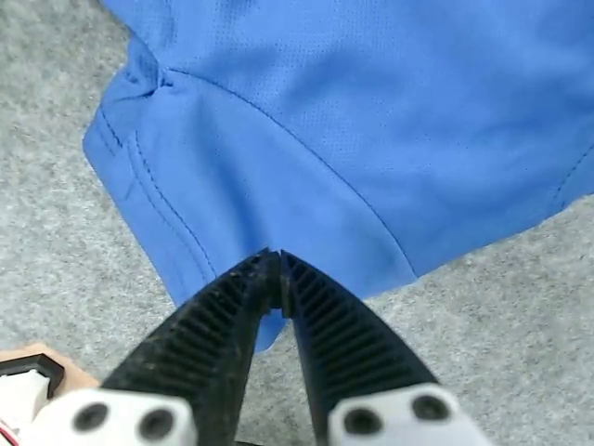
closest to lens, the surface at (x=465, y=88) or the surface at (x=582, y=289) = the surface at (x=465, y=88)
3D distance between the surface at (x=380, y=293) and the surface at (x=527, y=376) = 10.0 centimeters
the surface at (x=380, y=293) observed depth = 19.9 centimeters
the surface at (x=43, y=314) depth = 19.8 centimeters
